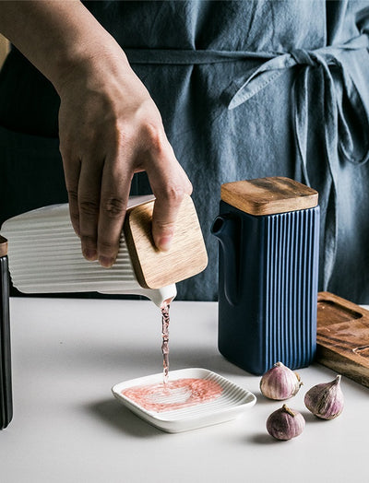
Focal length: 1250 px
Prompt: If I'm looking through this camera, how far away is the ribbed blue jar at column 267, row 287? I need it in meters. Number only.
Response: 1.032

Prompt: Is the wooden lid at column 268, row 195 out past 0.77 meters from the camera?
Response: Yes

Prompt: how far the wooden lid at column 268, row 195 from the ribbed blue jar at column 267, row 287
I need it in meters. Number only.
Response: 0.075

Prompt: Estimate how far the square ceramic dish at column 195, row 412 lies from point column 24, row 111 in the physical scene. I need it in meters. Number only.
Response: 0.405

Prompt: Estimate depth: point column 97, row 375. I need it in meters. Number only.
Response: 1.042

